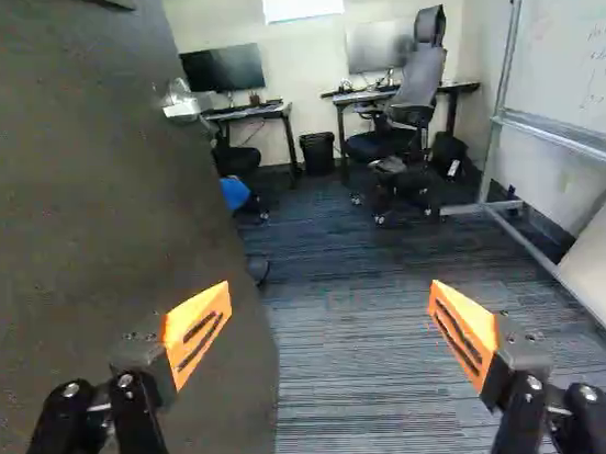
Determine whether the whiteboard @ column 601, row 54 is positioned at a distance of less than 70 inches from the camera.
Yes.
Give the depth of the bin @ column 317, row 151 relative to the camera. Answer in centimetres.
276.5 centimetres.
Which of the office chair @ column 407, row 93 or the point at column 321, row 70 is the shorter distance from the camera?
The office chair @ column 407, row 93.
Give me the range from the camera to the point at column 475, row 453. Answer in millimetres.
719 millimetres.
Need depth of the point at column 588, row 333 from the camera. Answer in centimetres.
92.2 centimetres.
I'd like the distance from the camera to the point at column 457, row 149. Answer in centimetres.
230.2 centimetres.
